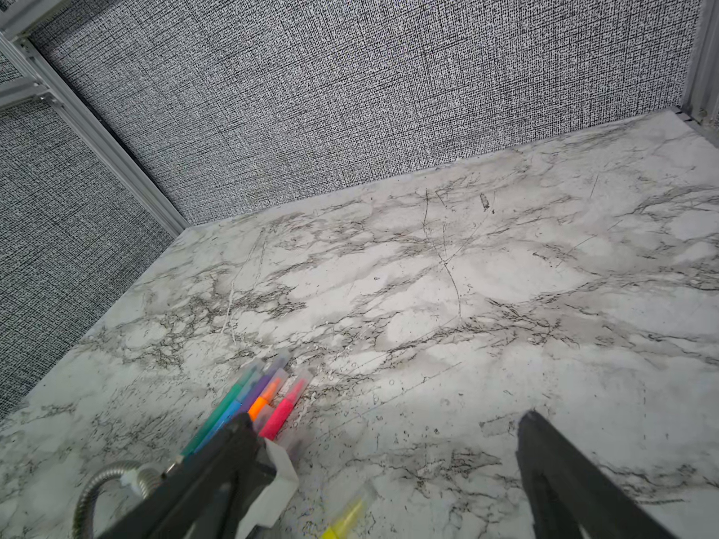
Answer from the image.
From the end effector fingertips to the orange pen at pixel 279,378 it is 30.7 cm.
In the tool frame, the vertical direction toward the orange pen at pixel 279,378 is down.
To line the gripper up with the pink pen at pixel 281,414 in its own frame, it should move 11.8 cm to the left and 19.3 cm down.
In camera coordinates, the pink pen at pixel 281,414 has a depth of 32.4 cm.
